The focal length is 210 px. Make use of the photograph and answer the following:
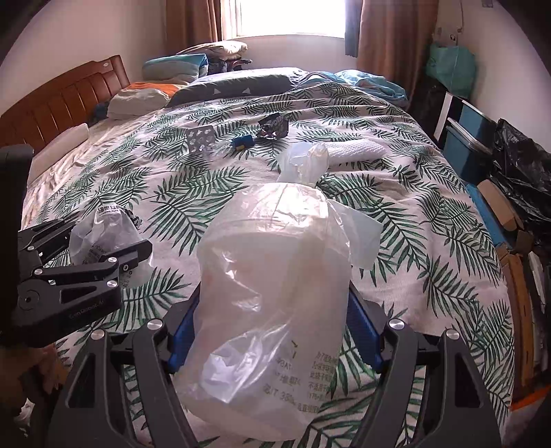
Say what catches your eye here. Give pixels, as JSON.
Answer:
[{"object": "wooden headboard", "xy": [58, 103]}, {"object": "large clear plastic bag", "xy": [275, 275]}]

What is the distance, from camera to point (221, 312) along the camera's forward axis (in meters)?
0.078

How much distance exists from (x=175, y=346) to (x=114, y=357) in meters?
0.028

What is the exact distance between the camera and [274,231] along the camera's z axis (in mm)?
88

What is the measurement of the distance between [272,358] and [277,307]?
0.021 m

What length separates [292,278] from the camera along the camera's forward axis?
0.084 m

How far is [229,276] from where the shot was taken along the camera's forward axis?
0.083 m

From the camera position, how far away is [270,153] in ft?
1.191

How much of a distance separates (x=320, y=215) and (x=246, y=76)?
95.7 cm

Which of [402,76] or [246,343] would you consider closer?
[246,343]

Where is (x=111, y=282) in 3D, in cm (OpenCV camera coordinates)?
(-9.8, 3.2, 9.9)

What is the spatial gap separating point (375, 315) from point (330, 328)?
0.021 m

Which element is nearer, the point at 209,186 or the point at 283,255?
the point at 283,255

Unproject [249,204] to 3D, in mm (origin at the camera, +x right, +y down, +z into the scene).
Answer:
(-11, -12, 101)

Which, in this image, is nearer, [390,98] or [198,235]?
[198,235]

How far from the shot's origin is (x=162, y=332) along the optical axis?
0.066 meters

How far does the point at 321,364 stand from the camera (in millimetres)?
77

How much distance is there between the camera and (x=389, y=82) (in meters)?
0.706
